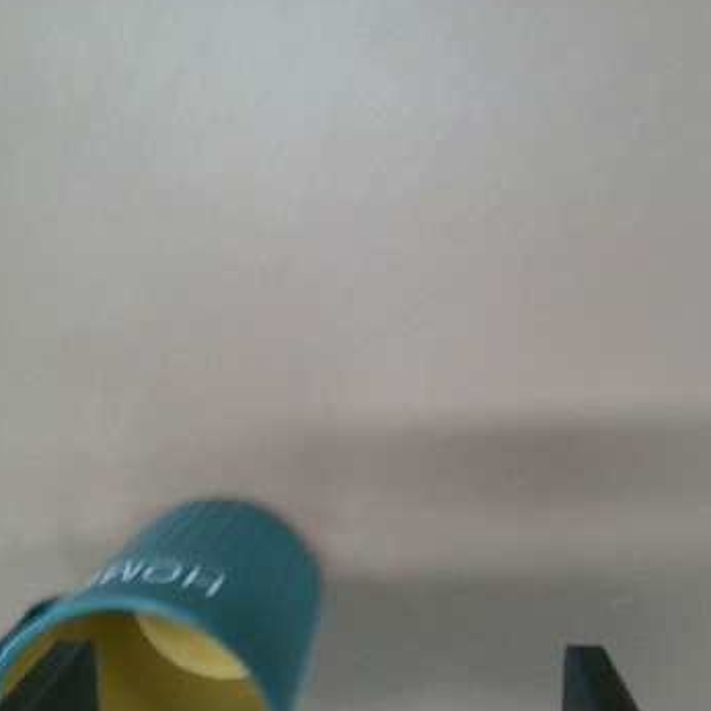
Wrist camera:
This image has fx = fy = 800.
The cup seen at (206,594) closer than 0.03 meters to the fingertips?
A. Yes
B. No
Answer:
B
